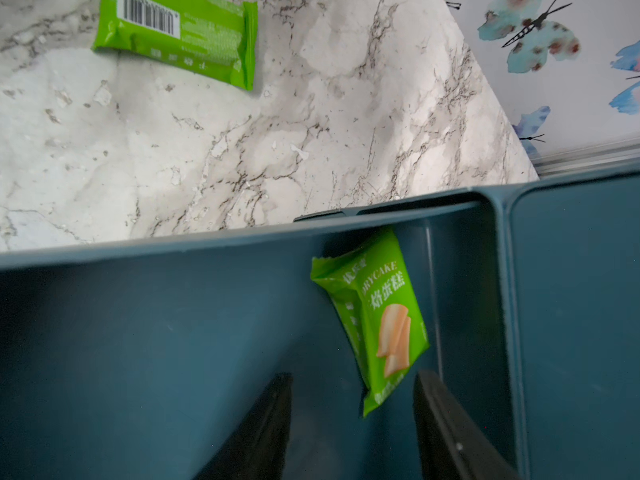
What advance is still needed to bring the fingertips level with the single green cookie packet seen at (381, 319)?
Something like 0.031 m.
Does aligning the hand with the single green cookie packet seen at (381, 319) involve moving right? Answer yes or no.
yes
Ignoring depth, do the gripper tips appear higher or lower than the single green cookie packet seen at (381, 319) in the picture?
In the picture, the gripper tips appear lower than the single green cookie packet seen at (381, 319).
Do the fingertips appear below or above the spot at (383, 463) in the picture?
The fingertips appear above the spot at (383, 463) in the picture.
